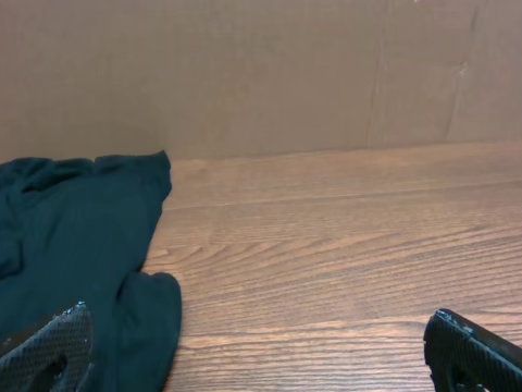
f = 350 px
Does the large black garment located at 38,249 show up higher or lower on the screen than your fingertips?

higher

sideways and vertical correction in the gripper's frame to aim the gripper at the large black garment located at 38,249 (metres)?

left: 0.23 metres, down: 0.14 metres

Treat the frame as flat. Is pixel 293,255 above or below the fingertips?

above

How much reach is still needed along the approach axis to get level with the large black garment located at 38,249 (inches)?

9 inches

